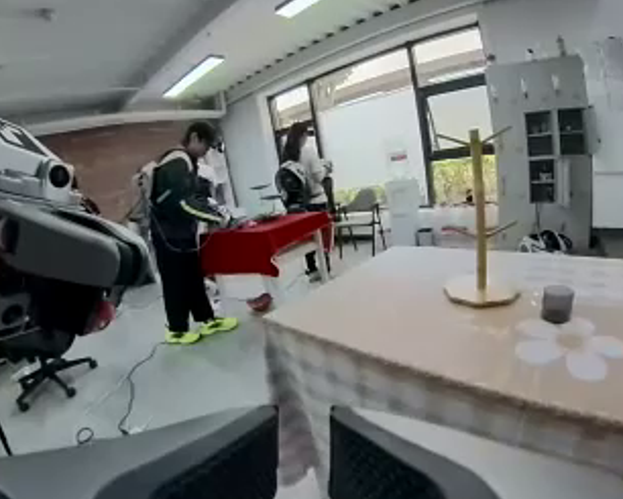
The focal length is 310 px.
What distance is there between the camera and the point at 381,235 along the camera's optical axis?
3808 millimetres

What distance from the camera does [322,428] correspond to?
2.178ft

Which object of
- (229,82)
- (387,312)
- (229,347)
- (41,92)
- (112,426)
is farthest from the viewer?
(229,82)

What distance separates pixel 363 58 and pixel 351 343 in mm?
4543

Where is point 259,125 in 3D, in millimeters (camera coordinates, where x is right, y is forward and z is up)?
(-891, 5092, 2151)

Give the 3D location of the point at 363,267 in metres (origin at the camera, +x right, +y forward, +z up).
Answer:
(0.156, 0.914, -0.055)

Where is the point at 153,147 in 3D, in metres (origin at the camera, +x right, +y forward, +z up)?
(-2.634, 4.715, 1.725)

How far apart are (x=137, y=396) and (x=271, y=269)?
1.16 meters

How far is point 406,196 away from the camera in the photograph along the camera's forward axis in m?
3.57

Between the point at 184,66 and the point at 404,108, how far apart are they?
3.04 meters

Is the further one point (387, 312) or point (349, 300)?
point (349, 300)

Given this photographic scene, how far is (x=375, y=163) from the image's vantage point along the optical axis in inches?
170.96

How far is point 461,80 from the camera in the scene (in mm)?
3293

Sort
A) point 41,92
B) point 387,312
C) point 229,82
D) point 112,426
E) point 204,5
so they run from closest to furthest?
point 387,312 → point 112,426 → point 204,5 → point 41,92 → point 229,82

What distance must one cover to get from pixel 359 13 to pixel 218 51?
72.99 inches

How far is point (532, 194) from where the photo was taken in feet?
8.59

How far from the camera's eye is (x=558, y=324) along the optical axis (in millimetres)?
427

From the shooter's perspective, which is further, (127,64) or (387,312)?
(127,64)

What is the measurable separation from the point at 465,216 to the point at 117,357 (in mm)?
3777

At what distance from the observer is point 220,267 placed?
2.14 metres

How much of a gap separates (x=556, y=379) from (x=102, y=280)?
48.8 cm

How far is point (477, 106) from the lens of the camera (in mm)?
3285

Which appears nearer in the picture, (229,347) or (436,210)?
(229,347)
